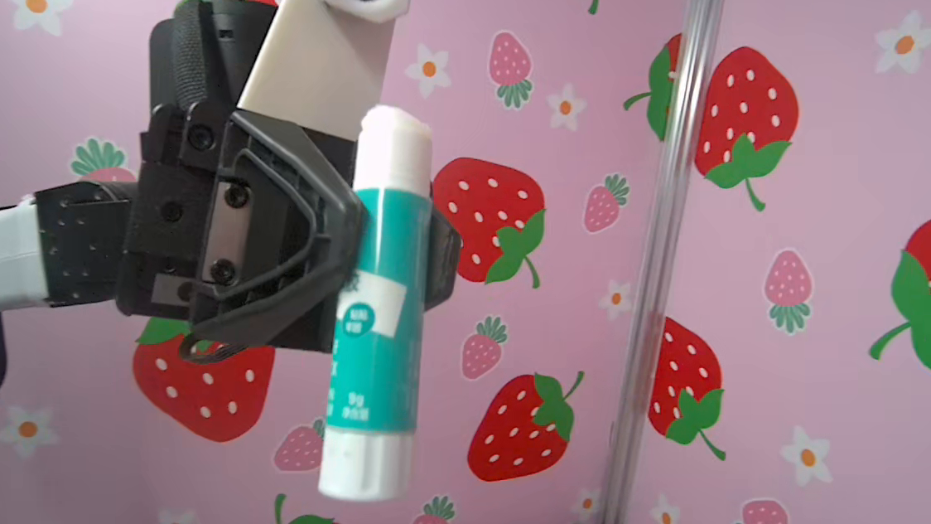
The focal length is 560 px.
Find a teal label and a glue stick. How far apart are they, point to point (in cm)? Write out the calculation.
Teal label: at (380, 298), depth ≈ 14.5 cm
Glue stick: at (369, 433), depth ≈ 13.8 cm
Difference across the image ≈ 3.1 cm
Depth difference = 14.5 − 13.8 = 0.7 cm
Distance = √(difference across the image² + depth difference²) = √(3.1² + 0.7²) = 3.2 cm
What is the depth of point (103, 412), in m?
0.687
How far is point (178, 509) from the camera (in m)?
0.738
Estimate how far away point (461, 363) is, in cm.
84.0
